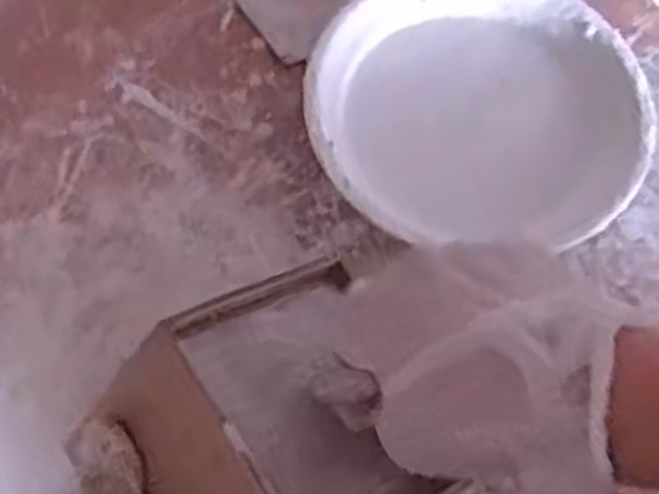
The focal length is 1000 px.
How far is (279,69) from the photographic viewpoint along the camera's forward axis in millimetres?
597

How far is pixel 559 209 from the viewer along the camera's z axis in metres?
0.620

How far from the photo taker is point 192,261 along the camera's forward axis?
1.816 ft

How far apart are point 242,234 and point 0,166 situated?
5.83 inches

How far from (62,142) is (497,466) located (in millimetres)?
338

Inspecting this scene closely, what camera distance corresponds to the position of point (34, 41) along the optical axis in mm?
597

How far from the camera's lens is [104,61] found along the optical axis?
596mm

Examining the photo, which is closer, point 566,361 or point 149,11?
point 566,361

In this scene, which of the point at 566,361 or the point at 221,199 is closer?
the point at 566,361

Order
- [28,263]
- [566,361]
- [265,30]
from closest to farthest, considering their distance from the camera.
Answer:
[566,361] < [28,263] < [265,30]

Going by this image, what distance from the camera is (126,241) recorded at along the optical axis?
0.556 metres

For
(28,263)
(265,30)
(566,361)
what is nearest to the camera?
(566,361)

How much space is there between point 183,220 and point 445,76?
17.9 centimetres

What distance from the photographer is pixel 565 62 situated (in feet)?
1.904

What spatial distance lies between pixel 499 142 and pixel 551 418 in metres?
0.310

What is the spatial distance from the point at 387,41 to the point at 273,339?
253 mm

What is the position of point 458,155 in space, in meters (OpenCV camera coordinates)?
(0.077, -0.057, 0.622)

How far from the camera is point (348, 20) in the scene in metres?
0.559

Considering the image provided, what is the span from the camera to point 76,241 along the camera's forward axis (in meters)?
0.552

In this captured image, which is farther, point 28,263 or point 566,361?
point 28,263

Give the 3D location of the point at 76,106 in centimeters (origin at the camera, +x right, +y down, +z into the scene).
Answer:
(-15.1, -8.4, 58.2)

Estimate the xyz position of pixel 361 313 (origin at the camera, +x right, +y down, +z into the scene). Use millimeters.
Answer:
(11, 24, 385)

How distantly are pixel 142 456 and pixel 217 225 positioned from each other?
18.0 cm
